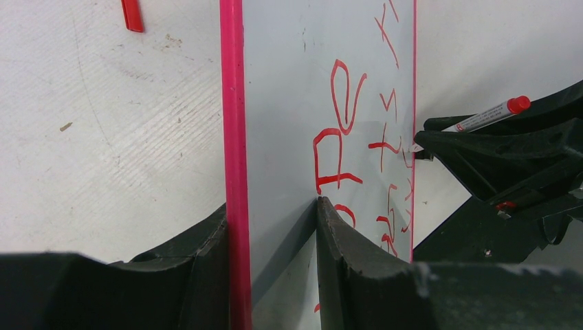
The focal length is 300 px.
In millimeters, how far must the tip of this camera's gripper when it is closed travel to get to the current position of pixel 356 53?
105

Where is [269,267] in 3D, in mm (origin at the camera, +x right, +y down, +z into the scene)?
(-8, 38, 114)

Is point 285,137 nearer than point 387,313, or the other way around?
point 387,313

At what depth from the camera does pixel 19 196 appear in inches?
10.63

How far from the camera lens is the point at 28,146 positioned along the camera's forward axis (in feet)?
0.88

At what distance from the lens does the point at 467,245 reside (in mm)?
380

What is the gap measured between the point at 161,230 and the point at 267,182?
23.0cm

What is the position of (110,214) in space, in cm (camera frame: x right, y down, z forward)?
(-17.5, 4.4, 28.8)

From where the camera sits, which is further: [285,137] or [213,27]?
[213,27]

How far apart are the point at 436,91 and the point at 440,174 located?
99mm

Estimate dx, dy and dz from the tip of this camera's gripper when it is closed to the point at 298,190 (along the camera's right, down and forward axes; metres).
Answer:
(0.009, -0.007, -0.018)

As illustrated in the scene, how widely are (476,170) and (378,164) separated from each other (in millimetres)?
83

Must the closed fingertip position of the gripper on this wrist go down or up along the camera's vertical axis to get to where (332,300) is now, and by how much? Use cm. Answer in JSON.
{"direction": "down", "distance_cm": 1.7}

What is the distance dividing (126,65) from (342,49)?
21.5cm

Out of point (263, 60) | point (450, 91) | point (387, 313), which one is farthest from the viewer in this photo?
point (450, 91)

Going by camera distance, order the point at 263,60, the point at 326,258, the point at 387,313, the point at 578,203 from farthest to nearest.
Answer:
the point at 578,203 > the point at 263,60 > the point at 326,258 > the point at 387,313

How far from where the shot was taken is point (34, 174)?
270 millimetres

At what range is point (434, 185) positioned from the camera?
36.0 cm

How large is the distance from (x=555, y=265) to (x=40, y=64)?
25.96 inches

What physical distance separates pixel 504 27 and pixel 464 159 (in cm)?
23.1

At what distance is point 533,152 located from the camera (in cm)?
17.2

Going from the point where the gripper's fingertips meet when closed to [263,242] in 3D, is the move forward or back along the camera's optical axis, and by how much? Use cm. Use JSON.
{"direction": "back", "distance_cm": 3.9}

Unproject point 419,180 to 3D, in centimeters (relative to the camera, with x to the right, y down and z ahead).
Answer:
(15.5, 1.4, 35.5)

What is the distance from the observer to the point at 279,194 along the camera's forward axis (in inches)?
4.71

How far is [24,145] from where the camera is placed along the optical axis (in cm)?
26.6

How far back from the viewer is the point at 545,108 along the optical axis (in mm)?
187
